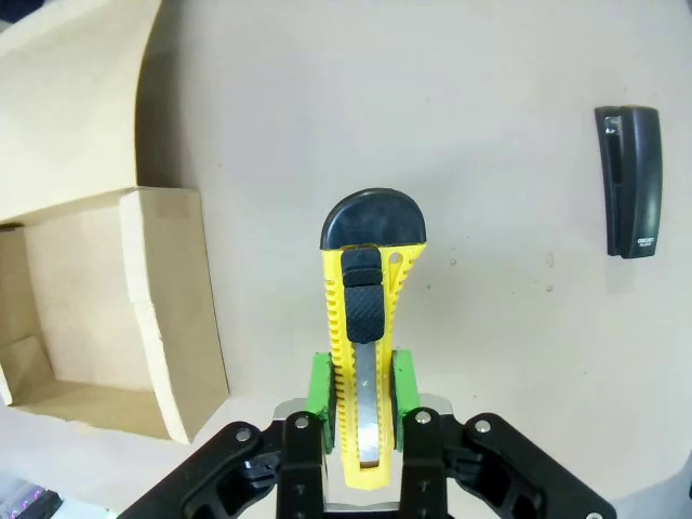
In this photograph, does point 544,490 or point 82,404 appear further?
point 82,404

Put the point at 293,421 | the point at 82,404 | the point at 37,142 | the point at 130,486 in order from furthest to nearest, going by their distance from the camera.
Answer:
the point at 130,486 > the point at 82,404 > the point at 37,142 > the point at 293,421

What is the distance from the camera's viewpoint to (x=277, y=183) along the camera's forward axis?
0.289 m

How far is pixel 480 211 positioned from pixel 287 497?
24.5 centimetres

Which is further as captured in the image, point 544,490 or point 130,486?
point 130,486

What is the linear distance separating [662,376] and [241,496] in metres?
0.383

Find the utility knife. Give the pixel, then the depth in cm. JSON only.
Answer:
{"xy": [367, 292], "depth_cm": 12.6}

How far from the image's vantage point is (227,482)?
91mm

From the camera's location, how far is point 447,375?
299 millimetres

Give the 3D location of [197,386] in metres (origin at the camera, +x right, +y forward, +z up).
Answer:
(-0.113, 0.269, -0.091)

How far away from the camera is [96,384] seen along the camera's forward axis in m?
0.350

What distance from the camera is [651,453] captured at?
29.1cm

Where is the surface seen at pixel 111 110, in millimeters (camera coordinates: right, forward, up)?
(-155, 210, 103)

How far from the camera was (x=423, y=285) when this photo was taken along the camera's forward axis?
28.9 cm

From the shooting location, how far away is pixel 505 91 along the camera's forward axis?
10.08 inches

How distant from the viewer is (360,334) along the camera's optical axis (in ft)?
0.422

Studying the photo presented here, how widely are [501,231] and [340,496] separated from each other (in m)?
0.273

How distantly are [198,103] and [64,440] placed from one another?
453 mm
